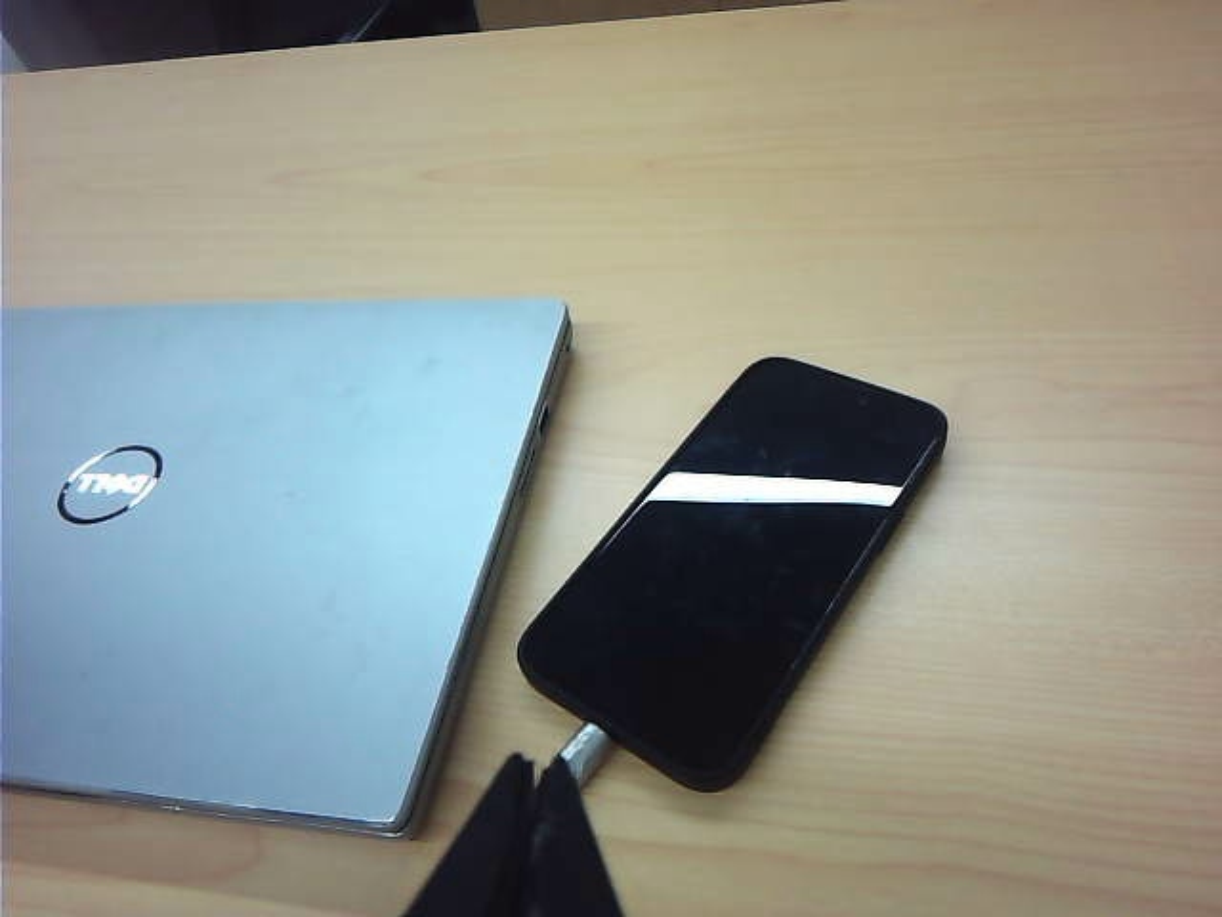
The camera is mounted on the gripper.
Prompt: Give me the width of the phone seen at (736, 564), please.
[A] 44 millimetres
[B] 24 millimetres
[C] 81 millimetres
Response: C

